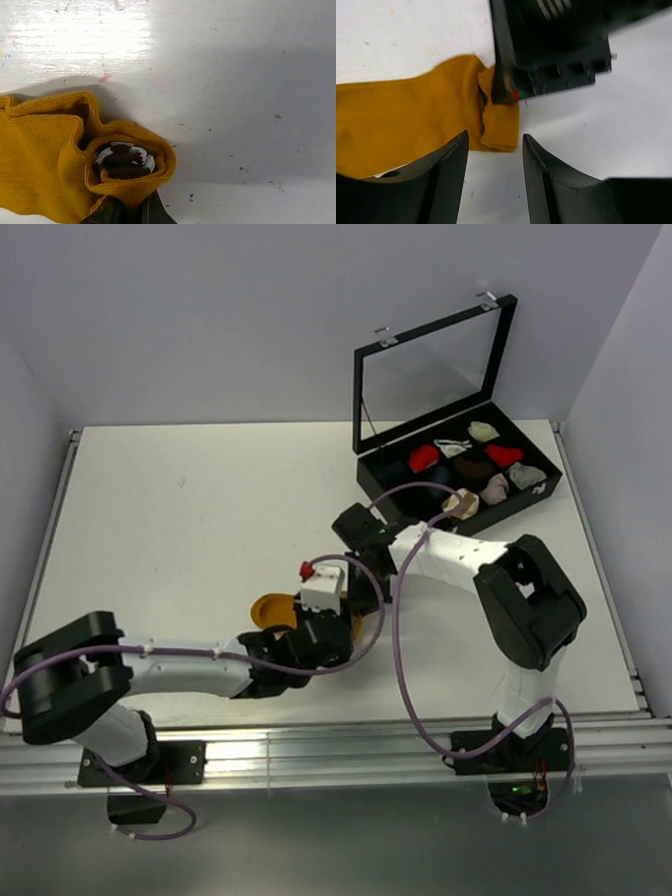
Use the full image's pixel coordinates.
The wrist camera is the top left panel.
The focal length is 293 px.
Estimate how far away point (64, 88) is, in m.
0.13
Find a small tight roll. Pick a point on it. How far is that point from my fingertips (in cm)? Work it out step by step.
Where the fingertips would meet: at (135, 191), depth ≈ 14.9 cm
Small tight roll: at (124, 161), depth ≈ 13.5 cm
Forward = object depth − fingertip depth = 13.5 − 14.9 = -1.4 cm
Right of the fingertips ≈ -0.4 cm
Down from the fingertips ≈ -1.6 cm
Total distance = √(forward² + right² + down²) = √((-1.4)² + (-0.4)² + (-1.6)²) = 2.2 cm
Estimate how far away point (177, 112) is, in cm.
12.7
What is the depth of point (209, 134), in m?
0.13
